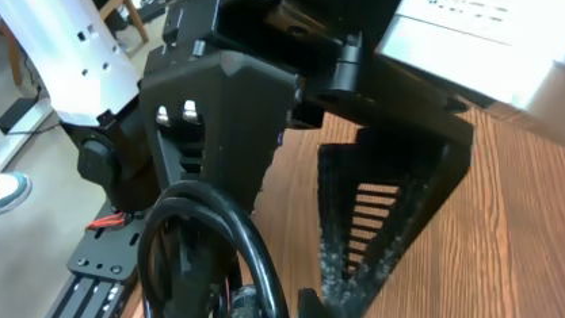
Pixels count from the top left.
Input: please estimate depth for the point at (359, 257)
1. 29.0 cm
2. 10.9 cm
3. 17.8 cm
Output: 3
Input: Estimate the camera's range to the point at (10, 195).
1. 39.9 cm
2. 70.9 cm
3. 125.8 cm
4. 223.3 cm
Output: 3
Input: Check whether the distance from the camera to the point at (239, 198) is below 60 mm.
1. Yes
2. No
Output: 2
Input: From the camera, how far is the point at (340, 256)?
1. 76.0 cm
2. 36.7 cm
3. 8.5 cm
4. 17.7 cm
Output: 4
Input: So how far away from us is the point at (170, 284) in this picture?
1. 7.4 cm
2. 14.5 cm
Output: 2
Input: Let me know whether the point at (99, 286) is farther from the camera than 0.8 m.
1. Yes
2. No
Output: 2
